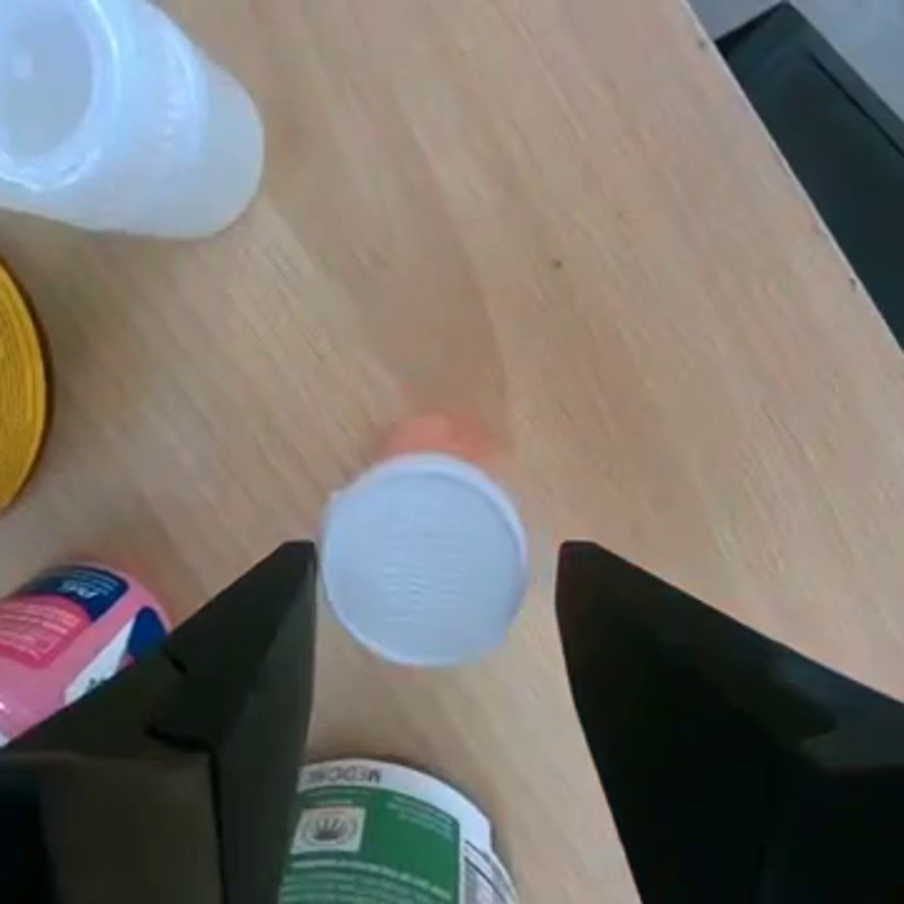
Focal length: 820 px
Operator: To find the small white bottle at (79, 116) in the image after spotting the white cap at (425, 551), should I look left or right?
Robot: left
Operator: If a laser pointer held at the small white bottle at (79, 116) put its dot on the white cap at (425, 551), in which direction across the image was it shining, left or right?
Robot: right
